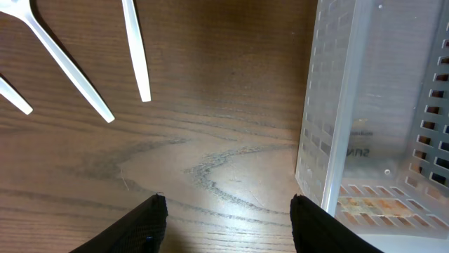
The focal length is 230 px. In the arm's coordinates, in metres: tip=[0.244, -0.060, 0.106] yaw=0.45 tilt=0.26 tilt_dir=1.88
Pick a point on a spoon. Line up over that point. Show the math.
Spoon: at (8, 91)
Spot straight below the gripper: (220, 138)
Error right in the picture: about -0.186 m
Error up in the picture: about 0.041 m
Picture right, in the arm's axes = (cos(yaw), sin(yaw)) = (cos(0.45), sin(0.45)) = (0.900, 0.435)
Picture up, in the arm's axes = (-sin(yaw), cos(yaw)) = (-0.435, 0.900)
Move = error right * picture right + error up * picture up = -0.186 * (0.900, 0.435) + 0.041 * (-0.435, 0.900) = (-0.185, -0.044) m
Target = tip + move = (0.244, -0.060) + (-0.185, -0.044) = (0.059, -0.104) m
Distance to move = sqrt((-0.185)^2 + (-0.044)^2) = 0.190 m
Lined up already (within 0.02 m)? 0.190 >= 0.02, so no
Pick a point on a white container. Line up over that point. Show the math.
White container: at (373, 164)
Spot straight below the gripper: (220, 138)
Error right in the picture: about 0.149 m
Error up in the picture: about -0.025 m
Picture right, in the arm's axes = (cos(yaw), sin(yaw)) = (cos(0.45), sin(0.45)) = (0.900, 0.435)
Picture up, in the arm's axes = (-sin(yaw), cos(yaw)) = (-0.435, 0.900)
Move = error right * picture right + error up * picture up = 0.149 * (0.900, 0.435) + (-0.025) * (-0.435, 0.900) = (0.145, 0.042) m
Target = tip + move = (0.244, -0.060) + (0.145, 0.042) = (0.389, -0.018) m
Distance to move = sqrt(0.145^2 + 0.042^2) = 0.151 m
Lined up already (within 0.02 m)? 0.151 >= 0.02, so no
